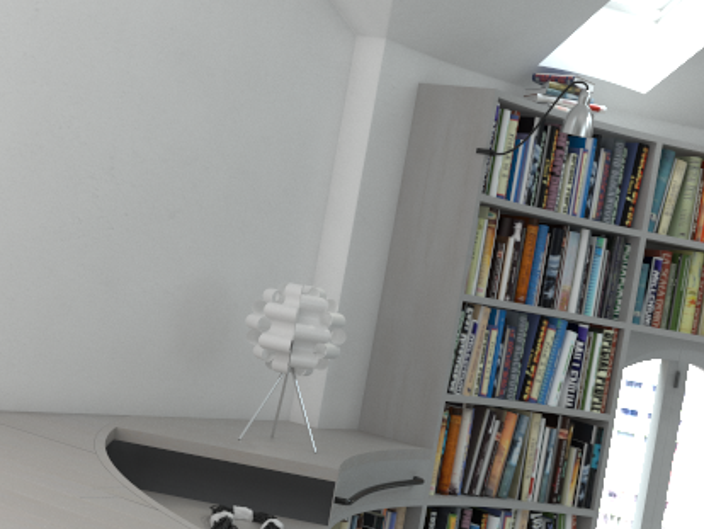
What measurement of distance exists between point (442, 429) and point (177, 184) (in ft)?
4.96

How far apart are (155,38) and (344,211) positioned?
1181 mm

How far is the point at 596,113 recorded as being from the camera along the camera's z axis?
20.1 feet

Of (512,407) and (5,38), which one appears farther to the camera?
(512,407)

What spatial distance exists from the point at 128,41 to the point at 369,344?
5.63ft

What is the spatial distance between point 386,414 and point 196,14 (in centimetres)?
176

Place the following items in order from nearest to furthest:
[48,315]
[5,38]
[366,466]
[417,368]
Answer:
[5,38], [48,315], [366,466], [417,368]

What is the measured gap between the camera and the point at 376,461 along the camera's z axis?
17.3 ft

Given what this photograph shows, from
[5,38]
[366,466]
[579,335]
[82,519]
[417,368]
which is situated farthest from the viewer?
[579,335]

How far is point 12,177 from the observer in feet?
14.3

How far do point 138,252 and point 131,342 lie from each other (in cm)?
30

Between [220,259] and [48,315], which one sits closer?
[48,315]

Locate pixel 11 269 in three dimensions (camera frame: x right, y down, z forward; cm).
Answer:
(-101, 2, 442)

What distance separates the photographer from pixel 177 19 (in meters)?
4.86

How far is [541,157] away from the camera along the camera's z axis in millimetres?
6005

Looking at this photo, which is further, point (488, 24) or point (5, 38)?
point (488, 24)

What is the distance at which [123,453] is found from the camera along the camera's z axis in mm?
4599

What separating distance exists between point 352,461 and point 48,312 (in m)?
1.14

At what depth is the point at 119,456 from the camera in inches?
181

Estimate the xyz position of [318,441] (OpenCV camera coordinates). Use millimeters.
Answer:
(-117, 608, 5225)

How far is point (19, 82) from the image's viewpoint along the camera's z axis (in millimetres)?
4338

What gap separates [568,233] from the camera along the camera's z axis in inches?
243

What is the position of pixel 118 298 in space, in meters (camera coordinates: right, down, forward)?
(-0.75, 0.11, 4.82)
